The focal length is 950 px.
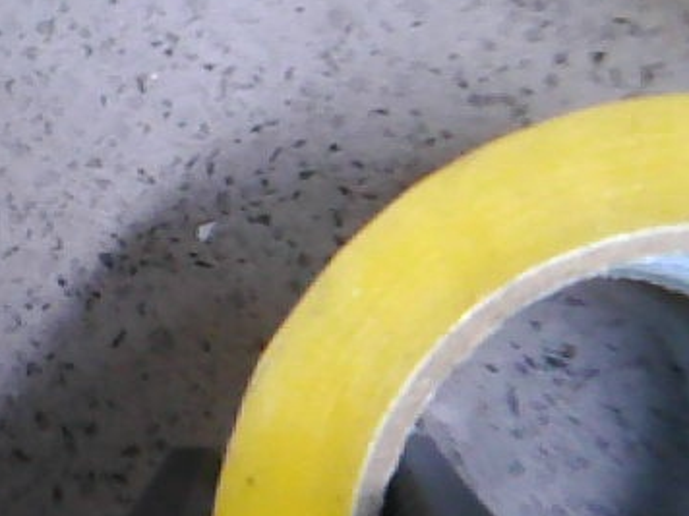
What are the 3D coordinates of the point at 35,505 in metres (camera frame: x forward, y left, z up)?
(0.163, 0.053, -0.043)

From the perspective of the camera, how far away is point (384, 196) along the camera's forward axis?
0.16 meters

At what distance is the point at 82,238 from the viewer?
16.4cm

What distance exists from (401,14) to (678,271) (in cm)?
6.8

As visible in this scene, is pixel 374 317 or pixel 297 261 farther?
pixel 297 261

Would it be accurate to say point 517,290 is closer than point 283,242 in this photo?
Yes

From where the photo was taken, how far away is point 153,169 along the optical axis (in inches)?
6.45

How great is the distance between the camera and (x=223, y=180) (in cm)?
16.3

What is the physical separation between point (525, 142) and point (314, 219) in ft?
0.21

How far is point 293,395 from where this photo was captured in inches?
3.91

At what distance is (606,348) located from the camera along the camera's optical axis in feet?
0.53

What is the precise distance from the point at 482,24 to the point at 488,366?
0.06 meters

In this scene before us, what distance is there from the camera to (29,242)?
0.538 feet

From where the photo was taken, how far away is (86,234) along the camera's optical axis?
164 mm

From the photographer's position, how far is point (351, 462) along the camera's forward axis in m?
0.10

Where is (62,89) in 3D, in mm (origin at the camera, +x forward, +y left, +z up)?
(165, 49, 29)

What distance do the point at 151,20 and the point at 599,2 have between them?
0.08 m

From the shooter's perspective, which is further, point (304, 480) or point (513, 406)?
point (513, 406)

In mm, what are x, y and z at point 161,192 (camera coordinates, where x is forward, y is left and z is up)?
(164, 32, 11)

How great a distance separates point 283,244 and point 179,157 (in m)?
0.02

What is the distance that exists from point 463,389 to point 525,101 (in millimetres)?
50
